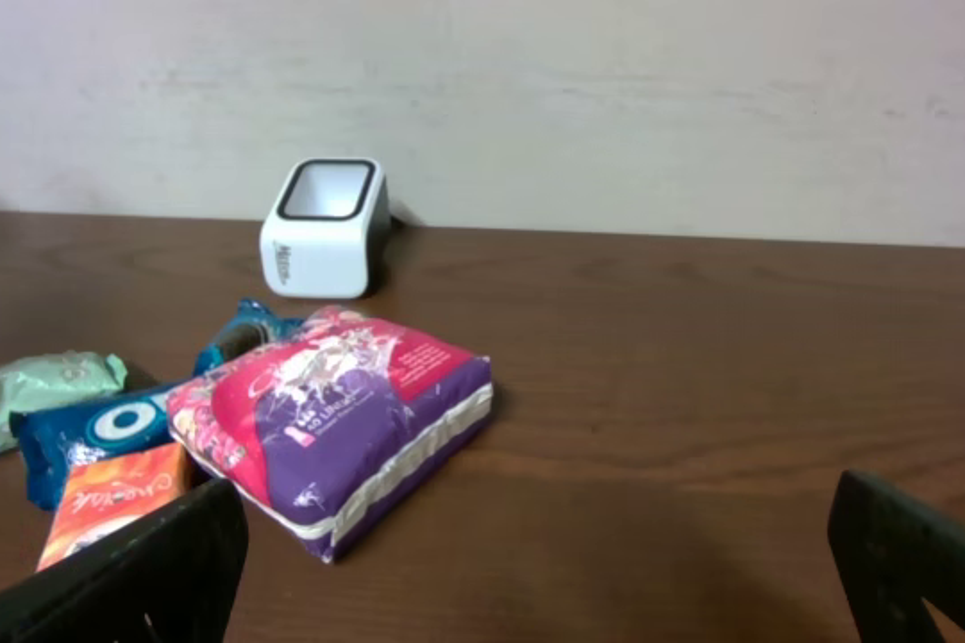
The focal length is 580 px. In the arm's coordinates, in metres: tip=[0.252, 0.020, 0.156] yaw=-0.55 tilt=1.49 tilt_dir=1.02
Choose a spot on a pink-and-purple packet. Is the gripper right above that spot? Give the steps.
Pink-and-purple packet: pixel (326, 420)
Where the gripper would land: below the picture
Gap right in the picture ≈ -0.096 m
Gap up in the picture ≈ 0.145 m
Picture right, in the arm's axes = (cos(yaw), sin(yaw)) = (cos(-0.55), sin(-0.55)) = (0.853, -0.523)
Picture up, in the arm's axes = (-sin(yaw), cos(yaw)) = (0.523, 0.853)
Move = gap right × picture right + gap up × picture up = -0.096 × (0.853, -0.523) + 0.145 × (0.523, 0.853) = (-0.006, 0.174) m
Target = tip + move = (0.252, 0.020) + (-0.006, 0.174) = (0.246, 0.194) m
Distance to move = √((-0.006)² + 0.174²) = 0.174 m
Lined up (within 0.02 m)? 0.174 ≥ 0.02, so no
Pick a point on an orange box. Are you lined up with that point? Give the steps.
Orange box: pixel (118, 488)
Where the gripper would land: below the picture
Gap right in the picture ≈ -0.196 m
Gap up in the picture ≈ 0.130 m
Picture right, in the arm's axes = (cos(yaw), sin(yaw)) = (cos(-0.55), sin(-0.55)) = (0.853, -0.523)
Picture up, in the arm's axes = (-sin(yaw), cos(yaw)) = (0.523, 0.853)
Move = gap right × picture right + gap up × picture up = -0.196 × (0.853, -0.523) + 0.130 × (0.523, 0.853) = (-0.099, 0.213) m
Target = tip + move = (0.252, 0.020) + (-0.099, 0.213) = (0.153, 0.233) m
Distance to move = √((-0.099)² + 0.213²) = 0.235 m
Lined up (within 0.02 m)? 0.235 ≥ 0.02, so no
